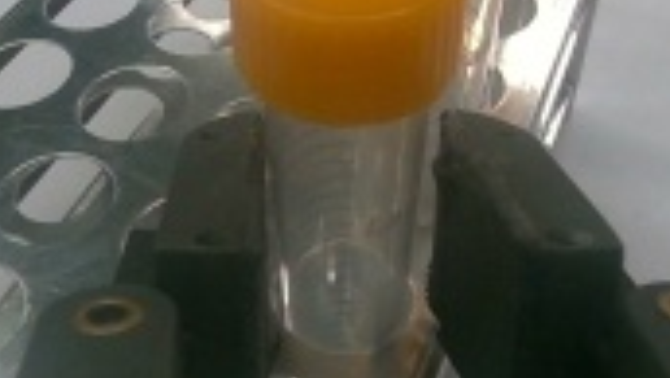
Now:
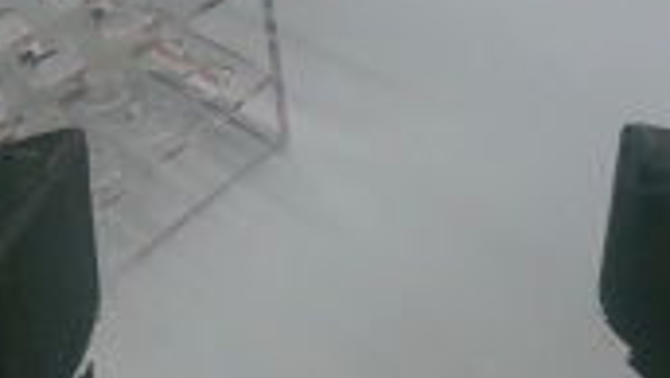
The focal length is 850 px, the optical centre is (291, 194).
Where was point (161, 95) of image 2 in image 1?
out of view
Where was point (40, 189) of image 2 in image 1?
on the gripper
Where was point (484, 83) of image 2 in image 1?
out of view
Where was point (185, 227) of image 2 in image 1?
out of view
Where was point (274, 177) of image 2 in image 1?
out of view
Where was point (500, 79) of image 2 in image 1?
out of view
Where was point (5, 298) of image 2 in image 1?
on the gripper
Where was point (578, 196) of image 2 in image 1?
out of view
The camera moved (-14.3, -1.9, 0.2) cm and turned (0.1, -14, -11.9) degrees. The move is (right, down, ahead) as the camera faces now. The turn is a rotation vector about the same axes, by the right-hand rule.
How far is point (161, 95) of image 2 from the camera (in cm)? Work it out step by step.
Same point in image 1: out of view, so can't triangulate
Depth: about 25.8 cm
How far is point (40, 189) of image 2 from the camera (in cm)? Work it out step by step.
Same point in image 1: it moves with the camera, so can't triangulate
Depth: about 8.5 cm
